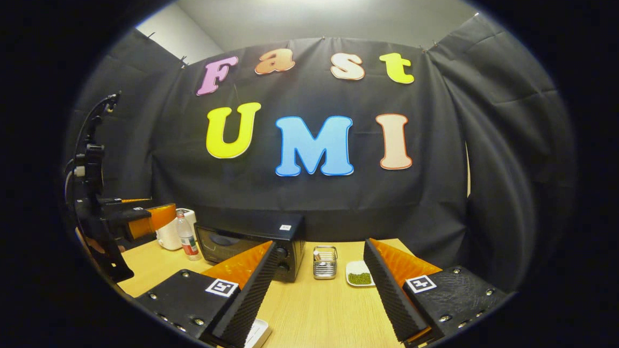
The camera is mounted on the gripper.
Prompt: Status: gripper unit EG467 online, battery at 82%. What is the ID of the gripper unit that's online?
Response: It's EG467.

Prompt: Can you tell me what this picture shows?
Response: It shows a wide-angle view past a black and orange gripper towards a wooden table with a few kitchen items, in front of a black curtain decorated with colourful letters.

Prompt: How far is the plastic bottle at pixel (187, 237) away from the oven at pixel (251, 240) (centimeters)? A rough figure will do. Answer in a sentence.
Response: Taking depth into account, the plastic bottle at pixel (187, 237) and the oven at pixel (251, 240) are 29 cm apart.

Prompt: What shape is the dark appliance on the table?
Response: Boxy, like a rectangular block.

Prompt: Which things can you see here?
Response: I can see colourful letters on a black curtain, a wooden table, a dark oven-like appliance, a bottle, a small metal rack, a white dish with something green in it, and gripper fingers.

